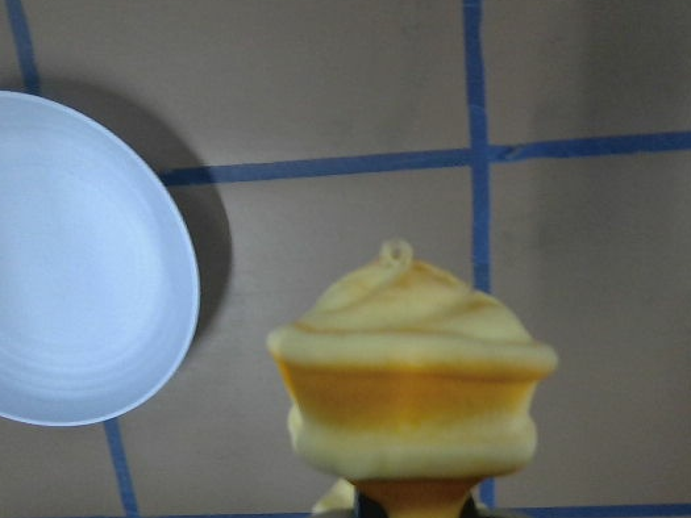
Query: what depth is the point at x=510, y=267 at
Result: 0.352 m.
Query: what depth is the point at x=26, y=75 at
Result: 0.346 m.
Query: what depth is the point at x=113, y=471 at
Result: 0.422 m.
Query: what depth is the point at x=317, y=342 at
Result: 0.113 m.
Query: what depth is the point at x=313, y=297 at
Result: 0.369 m.
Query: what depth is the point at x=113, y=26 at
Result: 0.333 m.
